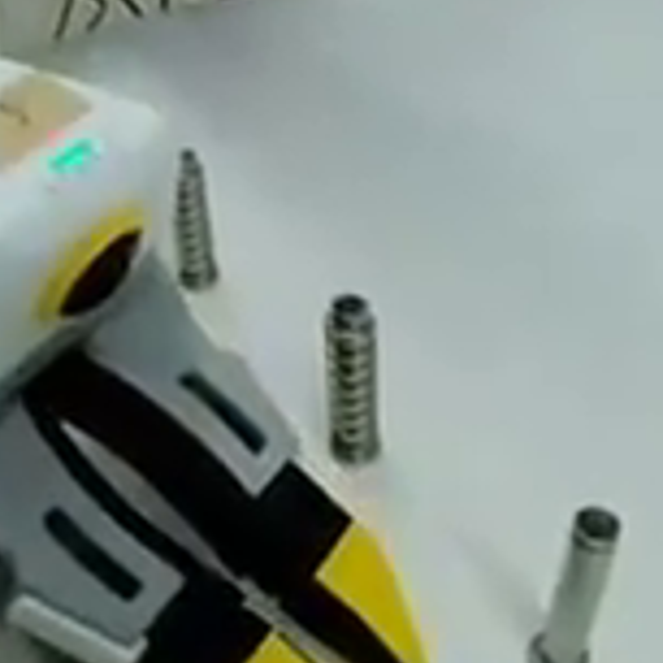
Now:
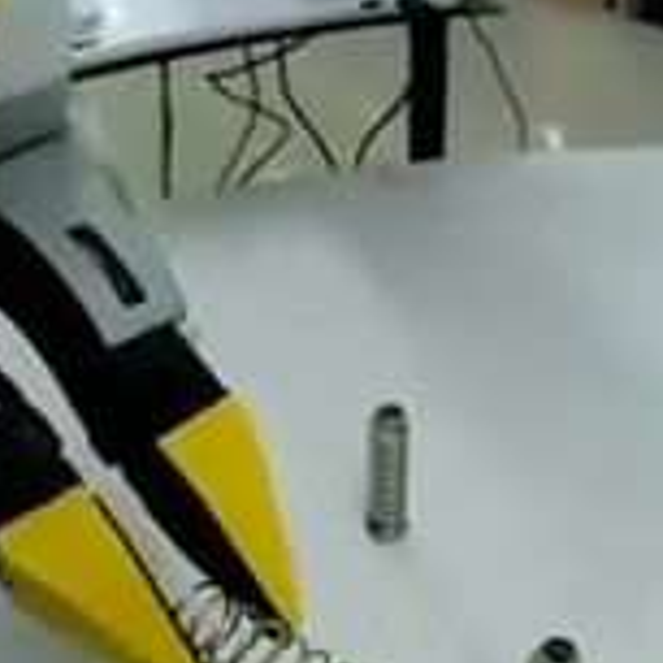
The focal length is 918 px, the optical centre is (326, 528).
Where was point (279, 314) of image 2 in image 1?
hidden
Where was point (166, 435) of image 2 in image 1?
moved
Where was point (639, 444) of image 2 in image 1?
[450, 186]
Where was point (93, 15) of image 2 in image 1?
out of view
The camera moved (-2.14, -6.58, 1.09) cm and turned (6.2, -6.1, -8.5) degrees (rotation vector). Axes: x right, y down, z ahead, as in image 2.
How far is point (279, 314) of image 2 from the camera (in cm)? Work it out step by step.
Match in image 1: hidden, so can't triangulate
Estimated depth ≈ 49.9 cm
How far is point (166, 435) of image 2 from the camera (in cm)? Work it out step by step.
Match in image 1: it moved, so can't triangulate
Estimated depth ≈ 18.2 cm
